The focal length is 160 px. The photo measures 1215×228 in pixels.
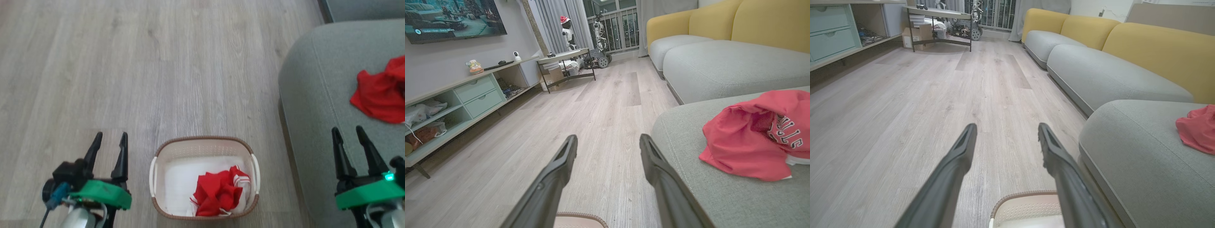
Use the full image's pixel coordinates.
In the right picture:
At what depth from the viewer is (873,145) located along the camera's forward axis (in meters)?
0.666

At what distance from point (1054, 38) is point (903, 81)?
5.412ft

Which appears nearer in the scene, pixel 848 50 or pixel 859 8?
pixel 848 50

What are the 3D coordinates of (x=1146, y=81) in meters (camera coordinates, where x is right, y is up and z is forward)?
(0.768, 0.156, 0.850)

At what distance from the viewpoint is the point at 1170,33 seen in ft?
3.554

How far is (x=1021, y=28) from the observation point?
322.3 centimetres

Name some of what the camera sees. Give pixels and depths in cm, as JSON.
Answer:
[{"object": "grey seat", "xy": [1132, 158], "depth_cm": 45.3}]

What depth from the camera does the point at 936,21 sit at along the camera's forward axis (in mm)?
2508

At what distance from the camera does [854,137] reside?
683 mm

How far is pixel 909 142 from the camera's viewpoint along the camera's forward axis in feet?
2.322

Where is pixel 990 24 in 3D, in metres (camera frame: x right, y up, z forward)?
(-0.474, 1.910, 3.454)

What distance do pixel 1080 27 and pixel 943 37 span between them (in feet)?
6.745

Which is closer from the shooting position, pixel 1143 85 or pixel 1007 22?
pixel 1143 85

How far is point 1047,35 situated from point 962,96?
1549 millimetres

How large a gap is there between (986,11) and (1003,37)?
0.635 m

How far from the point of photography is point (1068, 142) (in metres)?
0.857

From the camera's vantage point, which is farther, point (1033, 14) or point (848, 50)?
point (1033, 14)

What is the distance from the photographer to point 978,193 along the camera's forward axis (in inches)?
22.20
